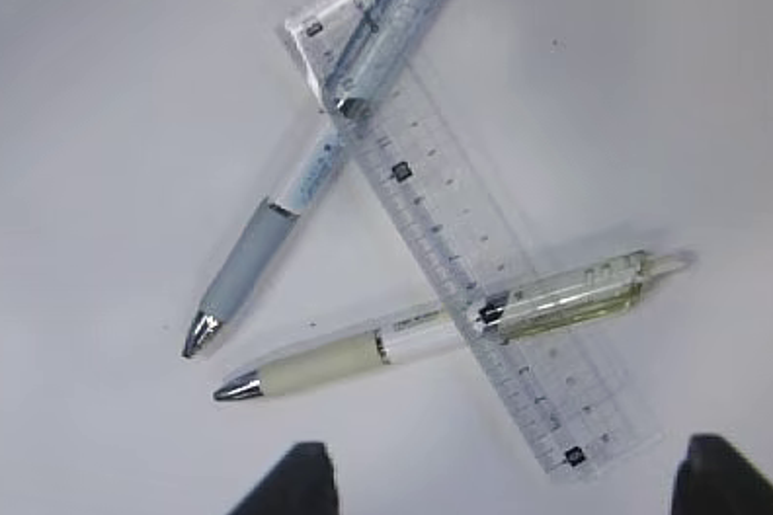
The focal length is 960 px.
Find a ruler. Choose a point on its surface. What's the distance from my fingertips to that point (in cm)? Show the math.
Where the fingertips would meet: at (498, 466), depth ≈ 12.1 cm
Ruler: at (567, 404), depth ≈ 29.9 cm
Forward = object depth - fingertip depth = 29.9 - 12.1 = 17.8 cm
Right of the fingertips ≈ 2.0 cm
Down from the fingertips ≈ 1.8 cm
Straight-line distance = √(forward² + right² + down²) = √(17.8² + 2.0² + 1.8²) = 18.0 cm
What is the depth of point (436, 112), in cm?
29.6
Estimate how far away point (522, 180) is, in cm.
29.6
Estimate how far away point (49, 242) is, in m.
0.307
